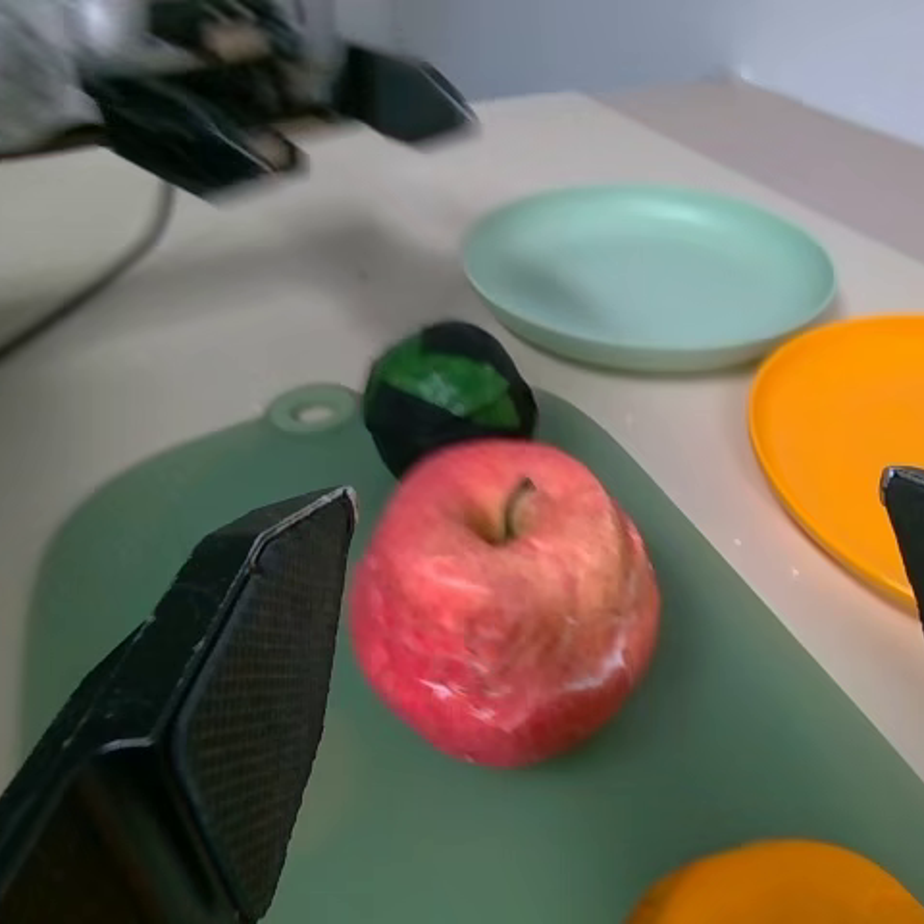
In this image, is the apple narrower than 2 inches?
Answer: No
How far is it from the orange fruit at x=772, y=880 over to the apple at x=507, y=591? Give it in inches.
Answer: Somewhere around 3.0 inches.
